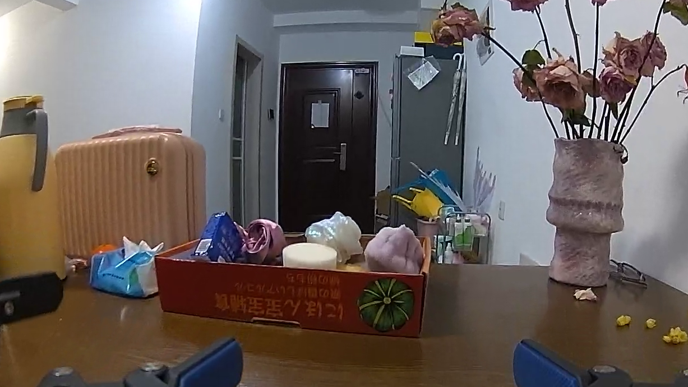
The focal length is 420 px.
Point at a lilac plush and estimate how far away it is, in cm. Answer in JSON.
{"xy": [395, 251], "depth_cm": 46.9}
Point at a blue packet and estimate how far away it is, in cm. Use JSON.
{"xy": [222, 239], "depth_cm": 46.2}
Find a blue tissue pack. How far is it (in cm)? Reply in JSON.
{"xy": [123, 269], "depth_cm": 50.4}
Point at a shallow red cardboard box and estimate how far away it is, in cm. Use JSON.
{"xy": [289, 301], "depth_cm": 43.3}
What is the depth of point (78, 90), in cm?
254.3
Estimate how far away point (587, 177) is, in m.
0.574
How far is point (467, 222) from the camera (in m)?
2.086
